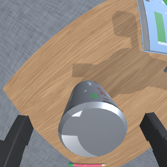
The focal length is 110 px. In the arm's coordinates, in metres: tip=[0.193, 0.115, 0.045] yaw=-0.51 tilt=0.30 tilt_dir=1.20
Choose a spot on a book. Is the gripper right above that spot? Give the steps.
Book: pixel (165, 28)
Spot straight below the gripper: (89, 124)
Gap right in the image ≈ 0.165 m
Gap up in the image ≈ 0.136 m
Image right, in the arm's axes = (cos(yaw), sin(yaw)) = (cos(-0.51), sin(-0.51)) = (0.873, -0.488)
Image up, in the arm's axes = (-sin(yaw), cos(yaw)) = (0.488, 0.873)
Move = gap right × image right + gap up × image up = 0.165 × (0.873, -0.488) + 0.136 × (0.488, 0.873) = (0.210, 0.038) m
Goal = tip + move = (0.193, 0.115) + (0.210, 0.038) = (0.403, 0.153) m
Distance to move = √(0.210² + 0.038²) = 0.213 m
Lined up (within 0.02 m)? 0.213 ≥ 0.02, so no
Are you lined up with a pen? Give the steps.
Pen: pixel (86, 165)
Spot straight below the gripper: (89, 124)
Gap right in the image ≈ 0.007 m (as if seen from straight overhead; perspective puts the point's pixel left of the landing spot)
Gap up in the image ≈ -0.215 m
Image right, in the arm's axes = (cos(yaw), sin(yaw)) = (cos(-0.51), sin(-0.51)) = (0.873, -0.488)
Image up, in the arm's axes = (-sin(yaw), cos(yaw)) = (0.488, 0.873)
Move = gap right × image right + gap up × image up = 0.007 × (0.873, -0.488) + (-0.215) × (0.488, 0.873) = (-0.099, -0.191) m
Goal = tip + move = (0.193, 0.115) + (-0.099, -0.191) = (0.094, -0.076) m
Distance to move = √((-0.099)² + (-0.191)²) = 0.215 m
Lined up (within 0.02 m)? 0.215 ≥ 0.02, so no
